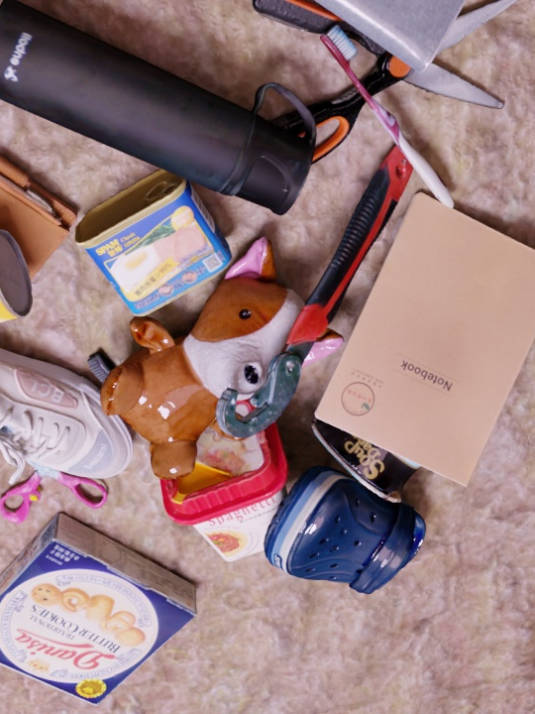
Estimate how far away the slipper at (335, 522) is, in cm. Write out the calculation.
Opposite edges: (281, 502), (406, 564)
Actual size parallel to the image plane ≈ 12.8 cm
Apparent size = √((406 - 281)² + (564 - 502)²) = 140 px
Focal length ≈ 910 px
Depth = focal length · actual size / apparent size = 910 · 12.8 / 140 = 83.2 cm
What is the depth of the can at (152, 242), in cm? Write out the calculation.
Opposite edges: (100, 271), (206, 209)
Actual size parallel to the image plane ≈ 9.9 cm
Apparent size = √((206 - 100)² + (271 - 209)²) = 123 px
Depth = focal length · actual size / apparent size = 910 · 9.9 / 123 = 73.2 cm
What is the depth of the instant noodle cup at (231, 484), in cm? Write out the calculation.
Opposite edges: (228, 436), (228, 562)
Actual size parallel to the image plane ≈ 11.7 cm
Apparent size = 562 - 436 = 126 px
Depth = focal length · actual size / apparent size = 910 · 11.7 / 126 = 84.5 cm
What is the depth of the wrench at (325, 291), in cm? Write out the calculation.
Opposite edges: (410, 167), (225, 434)
Actual size parallel to the image plane ≈ 25.7 cm
Apparent size = √((410 - 225)² + (434 - 167)²) = 325 px
Depth = focal length · actual size / apparent size = 910 · 25.7 / 325 = 72.0 cm
